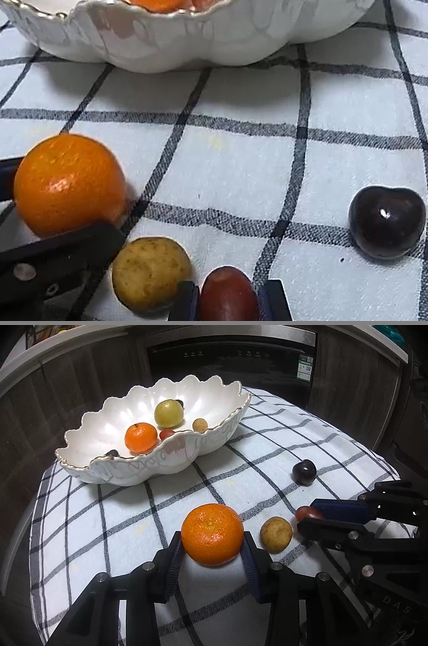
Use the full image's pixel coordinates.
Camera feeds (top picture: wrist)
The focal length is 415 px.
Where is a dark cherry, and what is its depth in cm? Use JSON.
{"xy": [387, 223], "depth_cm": 13.4}
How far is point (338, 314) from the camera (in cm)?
13.3
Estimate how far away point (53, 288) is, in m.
0.116
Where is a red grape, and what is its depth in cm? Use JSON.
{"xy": [229, 313], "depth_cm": 11.2}
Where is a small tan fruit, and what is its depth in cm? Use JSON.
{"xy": [152, 274], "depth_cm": 12.8}
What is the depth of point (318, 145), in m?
0.184
